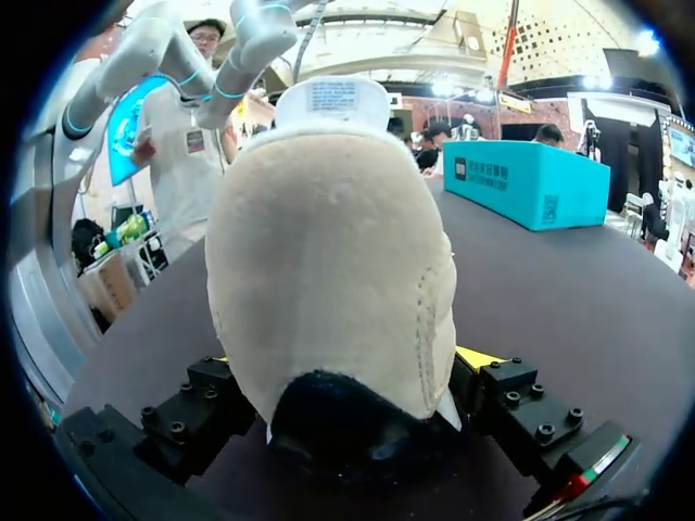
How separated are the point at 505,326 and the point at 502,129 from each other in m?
6.339

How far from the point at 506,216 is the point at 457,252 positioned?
0.193m

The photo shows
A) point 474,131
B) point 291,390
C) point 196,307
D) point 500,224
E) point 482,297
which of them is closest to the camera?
point 291,390

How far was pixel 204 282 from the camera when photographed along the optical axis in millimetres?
248

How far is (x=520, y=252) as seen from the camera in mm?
233

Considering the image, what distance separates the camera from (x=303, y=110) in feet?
0.390

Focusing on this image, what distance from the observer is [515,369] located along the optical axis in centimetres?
6.2

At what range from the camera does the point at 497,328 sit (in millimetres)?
139

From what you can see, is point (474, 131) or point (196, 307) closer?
point (196, 307)

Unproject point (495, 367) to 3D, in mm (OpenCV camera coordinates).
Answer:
(48, 36, 67)

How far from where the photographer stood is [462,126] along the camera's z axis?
3562 mm

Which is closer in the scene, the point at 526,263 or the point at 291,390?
the point at 291,390

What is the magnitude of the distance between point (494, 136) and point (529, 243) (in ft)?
20.752

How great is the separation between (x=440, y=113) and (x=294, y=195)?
6632 millimetres

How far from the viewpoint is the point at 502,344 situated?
126 mm

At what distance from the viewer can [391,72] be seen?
14.926 feet

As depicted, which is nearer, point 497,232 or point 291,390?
point 291,390

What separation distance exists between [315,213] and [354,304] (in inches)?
0.79

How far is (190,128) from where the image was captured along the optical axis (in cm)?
57.8

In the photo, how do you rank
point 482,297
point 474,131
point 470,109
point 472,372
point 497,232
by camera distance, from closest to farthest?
point 472,372, point 482,297, point 497,232, point 474,131, point 470,109

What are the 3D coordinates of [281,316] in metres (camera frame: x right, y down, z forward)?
(-0.017, 0.011, 0.046)

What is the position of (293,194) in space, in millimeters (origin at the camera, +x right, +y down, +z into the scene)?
(-14, -14, 42)

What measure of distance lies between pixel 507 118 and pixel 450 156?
6.045 meters
